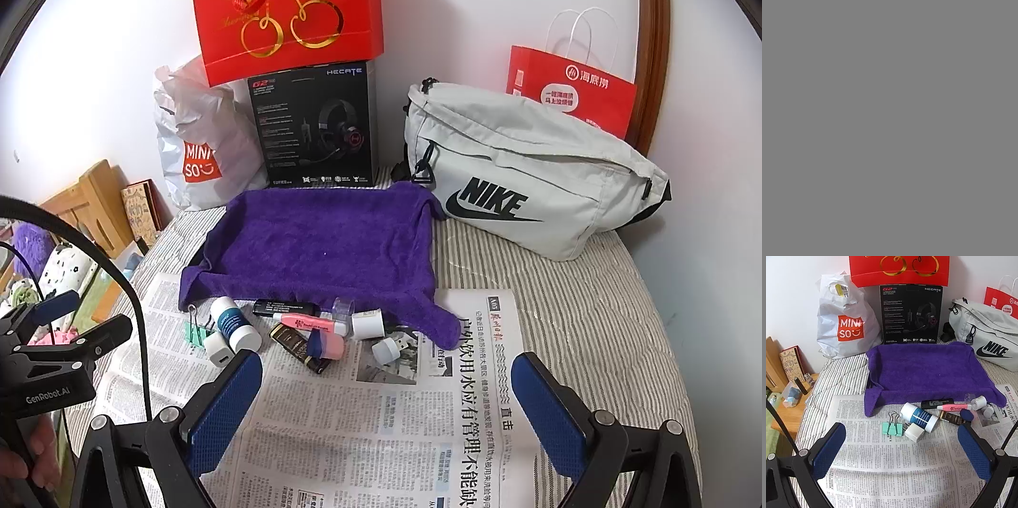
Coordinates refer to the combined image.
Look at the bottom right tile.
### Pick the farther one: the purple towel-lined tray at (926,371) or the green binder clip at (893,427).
The purple towel-lined tray

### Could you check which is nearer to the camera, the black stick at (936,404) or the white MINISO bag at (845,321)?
The black stick

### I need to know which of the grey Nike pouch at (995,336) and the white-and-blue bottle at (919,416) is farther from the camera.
The grey Nike pouch

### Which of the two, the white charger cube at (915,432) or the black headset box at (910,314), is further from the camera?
The black headset box

